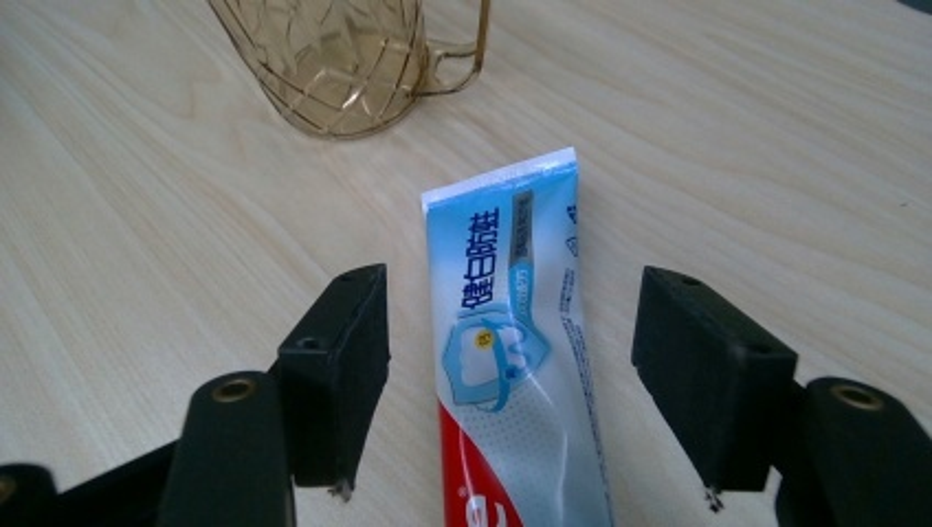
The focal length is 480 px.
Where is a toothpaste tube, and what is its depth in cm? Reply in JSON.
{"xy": [519, 427], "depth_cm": 12.1}
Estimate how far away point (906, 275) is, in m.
0.16
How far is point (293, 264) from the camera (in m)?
0.18
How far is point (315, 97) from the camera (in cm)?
17.9
